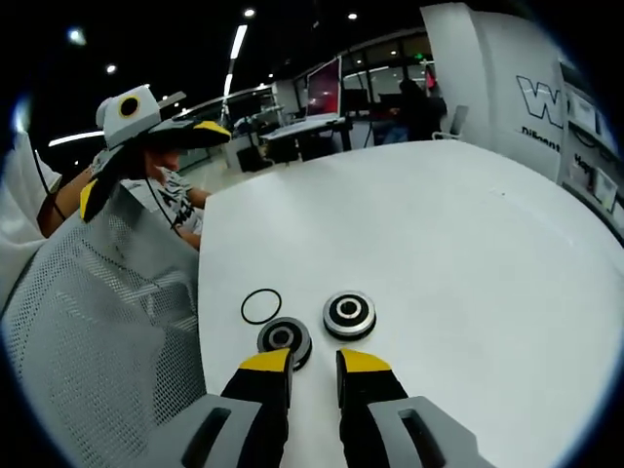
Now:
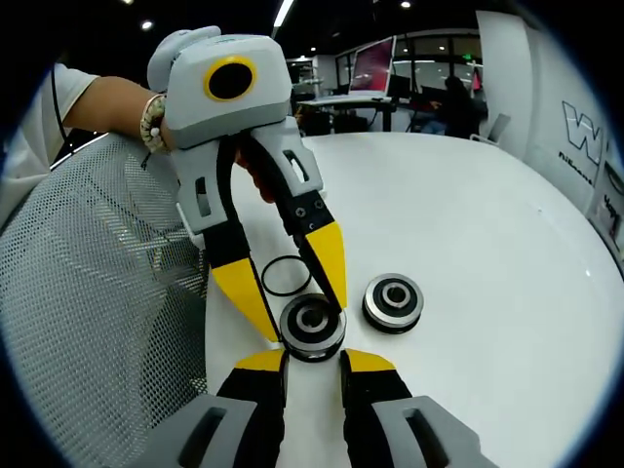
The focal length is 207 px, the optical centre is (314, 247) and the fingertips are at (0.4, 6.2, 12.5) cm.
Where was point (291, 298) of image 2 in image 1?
[264, 325]
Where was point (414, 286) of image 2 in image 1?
[366, 297]
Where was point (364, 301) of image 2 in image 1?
[324, 317]
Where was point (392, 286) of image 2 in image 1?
[344, 301]
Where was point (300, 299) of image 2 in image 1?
[271, 324]
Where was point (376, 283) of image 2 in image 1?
[332, 300]
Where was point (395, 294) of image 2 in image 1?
[348, 308]
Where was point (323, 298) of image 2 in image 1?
[288, 320]
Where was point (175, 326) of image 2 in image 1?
[174, 362]
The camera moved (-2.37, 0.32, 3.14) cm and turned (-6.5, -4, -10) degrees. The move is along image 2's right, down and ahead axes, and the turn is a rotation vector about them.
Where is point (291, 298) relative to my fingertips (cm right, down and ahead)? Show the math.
Same point in image 1: (264, 325)
Lens distortion: too large to triangulate
Depth by eye ≈ 15.5 cm
Right of the camera ≈ -1.8 cm
Down from the camera ≈ 4.0 cm
From the fingertips = (right, down, depth) - fingertips = (-1.8, 4.0, 15.5) - (0.4, 6.2, 12.5) = (-2.2, -2.2, 3.0) cm
Between the fingers? no
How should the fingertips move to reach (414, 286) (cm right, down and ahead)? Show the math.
Same point in image 1: (366, 297)
Lens distortion: too large to triangulate
Depth by eye ≈ 13.2 cm
Right of the camera ≈ 7.1 cm
Down from the camera ≈ 2.7 cm
From the fingertips = (right, down, depth) - fingertips = (7.1, 2.7, 13.2) - (0.4, 6.2, 12.5) = (6.7, -3.5, 0.7) cm
Between the fingers? no
